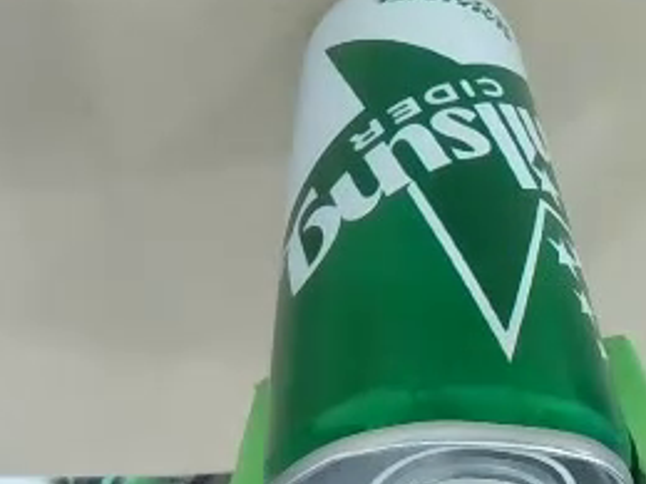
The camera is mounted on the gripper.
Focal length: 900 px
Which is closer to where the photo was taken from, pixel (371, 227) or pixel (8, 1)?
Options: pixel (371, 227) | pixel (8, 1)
pixel (371, 227)
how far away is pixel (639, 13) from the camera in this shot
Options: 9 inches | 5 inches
9 inches
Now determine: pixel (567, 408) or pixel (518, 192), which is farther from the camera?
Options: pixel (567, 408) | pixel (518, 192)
pixel (518, 192)
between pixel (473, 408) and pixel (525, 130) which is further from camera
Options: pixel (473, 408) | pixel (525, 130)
pixel (525, 130)
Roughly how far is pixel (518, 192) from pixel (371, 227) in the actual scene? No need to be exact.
1 inch
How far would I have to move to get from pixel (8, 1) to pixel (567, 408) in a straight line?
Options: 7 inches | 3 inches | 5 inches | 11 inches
7 inches
